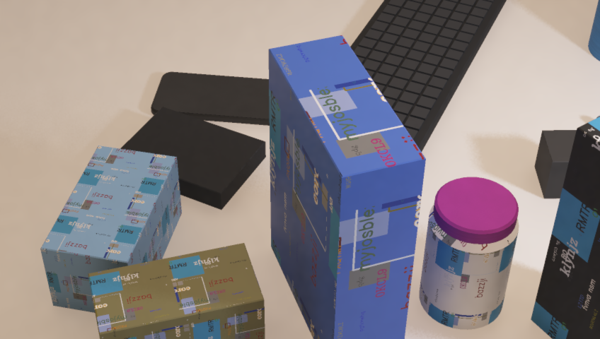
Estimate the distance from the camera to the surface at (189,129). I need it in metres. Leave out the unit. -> 1.019
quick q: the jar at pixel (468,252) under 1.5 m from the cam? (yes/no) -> Yes.
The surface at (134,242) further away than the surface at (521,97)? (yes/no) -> No.
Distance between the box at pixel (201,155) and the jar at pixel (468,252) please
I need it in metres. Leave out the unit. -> 0.312
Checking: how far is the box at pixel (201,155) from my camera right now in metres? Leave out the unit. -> 0.990
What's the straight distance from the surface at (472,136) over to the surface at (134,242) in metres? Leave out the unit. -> 0.391
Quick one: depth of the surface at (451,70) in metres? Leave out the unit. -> 1.111
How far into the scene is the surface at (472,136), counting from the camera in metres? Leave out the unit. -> 1.049
